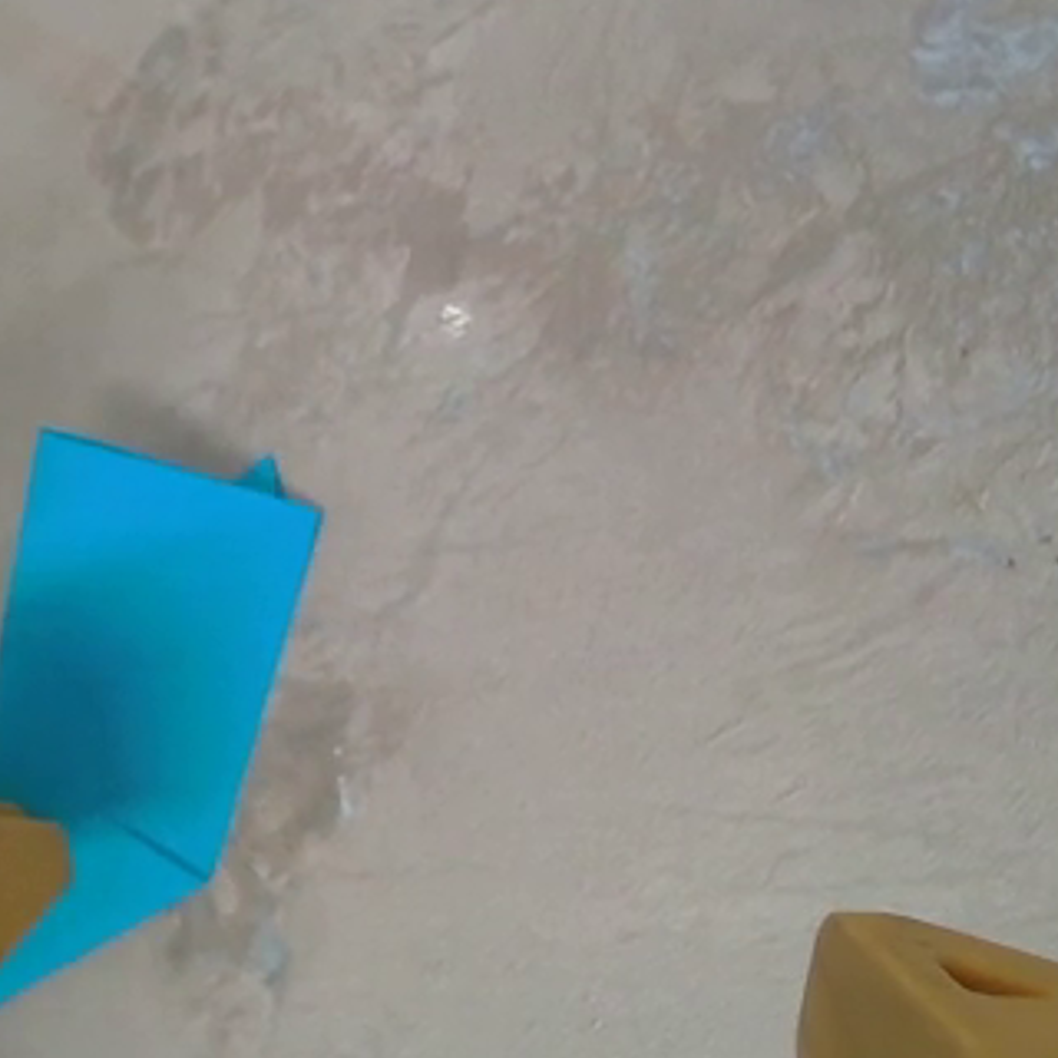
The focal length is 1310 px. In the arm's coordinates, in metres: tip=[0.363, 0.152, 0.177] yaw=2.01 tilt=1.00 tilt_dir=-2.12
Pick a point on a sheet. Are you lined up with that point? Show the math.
Sheet: at (137, 662)
Spot straight below the gripper: (1026, 943)
Offset right in the image: about -0.215 m
Offset up in the image: about 0.072 m
Image right, in the arm's axes = (cos(yaw), sin(yaw)) = (cos(2.01), sin(2.01)) = (-0.425, 0.905)
Image up, in the arm's axes = (-sin(yaw), cos(yaw)) = (-0.905, -0.425)
Move = offset right * image right + offset up * image up = -0.215 * (-0.425, 0.905) + 0.072 * (-0.905, -0.425) = (0.026, -0.225) m
Target = tip + move = (0.363, 0.152) + (0.026, -0.225) = (0.389, -0.073) m
Distance to move = sqrt(0.026^2 + (-0.225)^2) = 0.226 m
Lined up (within 0.02 m)? 0.226 >= 0.02, so no
